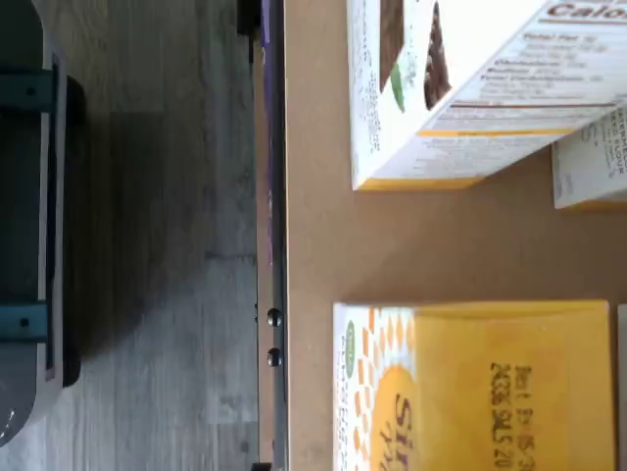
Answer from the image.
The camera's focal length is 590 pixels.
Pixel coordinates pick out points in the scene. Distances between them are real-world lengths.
[request] From the spot at pixel (438, 127), how far is the spot at pixel (118, 16)?
[reply] Approx. 96.0 cm
[request] Depth comparison between the spot at pixel (80, 146) and the spot at pixel (438, 127): which is farther?
[reply] The spot at pixel (80, 146)
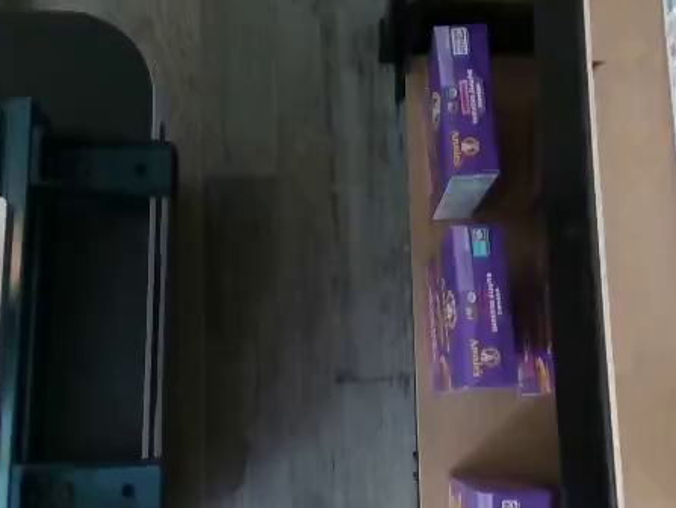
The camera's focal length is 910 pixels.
[request] From the spot at pixel (194, 80), how far is the spot at pixel (392, 363)?
[reply] Approx. 40.4 cm
[request] Depth comparison between the spot at pixel (474, 86) and the spot at pixel (344, 250): which is farther?
[reply] The spot at pixel (344, 250)
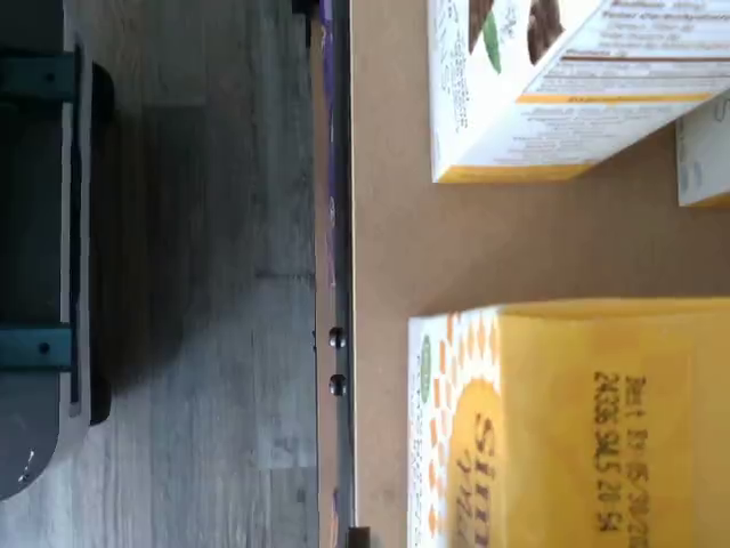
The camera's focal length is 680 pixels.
[request] From the spot at pixel (319, 419), how far is the spot at pixel (639, 409)?
[reply] Approx. 79.8 cm
[request] Depth comparison between the spot at pixel (319, 419) and the spot at pixel (460, 282): which is farther?
[reply] The spot at pixel (319, 419)
